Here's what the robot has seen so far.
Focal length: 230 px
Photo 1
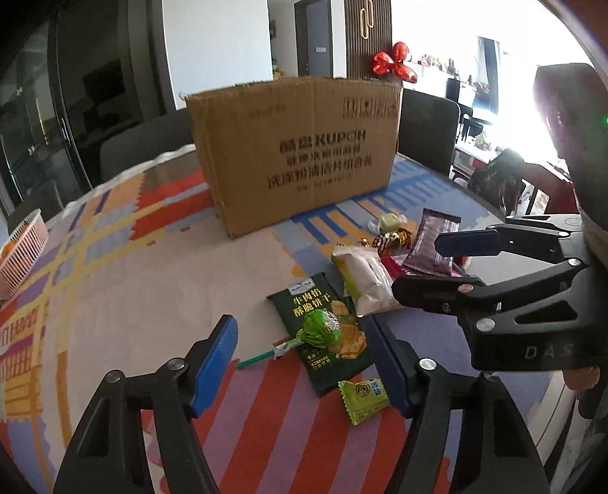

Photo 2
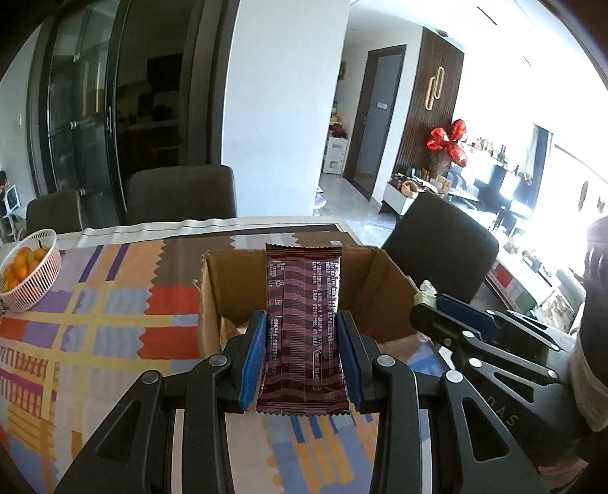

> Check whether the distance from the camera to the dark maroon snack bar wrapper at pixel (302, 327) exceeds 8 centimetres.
yes
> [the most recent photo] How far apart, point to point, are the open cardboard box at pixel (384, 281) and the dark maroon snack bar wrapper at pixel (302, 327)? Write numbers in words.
twenty-two centimetres
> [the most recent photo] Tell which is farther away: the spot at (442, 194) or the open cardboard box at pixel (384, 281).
the spot at (442, 194)
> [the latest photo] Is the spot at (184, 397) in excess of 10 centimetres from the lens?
no
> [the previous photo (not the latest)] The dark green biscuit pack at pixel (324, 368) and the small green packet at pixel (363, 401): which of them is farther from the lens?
the dark green biscuit pack
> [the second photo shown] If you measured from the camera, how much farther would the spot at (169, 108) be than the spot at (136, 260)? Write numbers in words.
one hundred ninety-four centimetres
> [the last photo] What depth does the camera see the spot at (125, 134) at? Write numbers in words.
two hundred twenty-three centimetres
